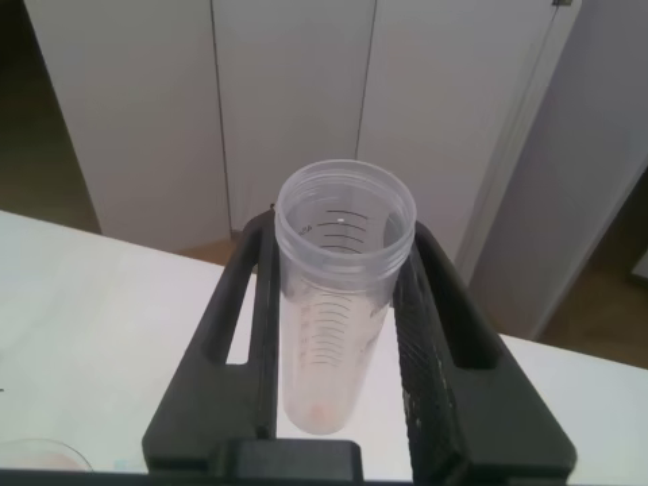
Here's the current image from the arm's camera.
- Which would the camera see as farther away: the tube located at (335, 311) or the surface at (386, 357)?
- The surface at (386, 357), I'd say.
